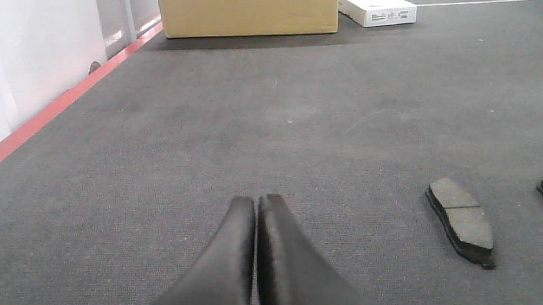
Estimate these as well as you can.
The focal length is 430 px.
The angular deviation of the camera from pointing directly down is 62°.
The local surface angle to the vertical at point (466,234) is 86°.
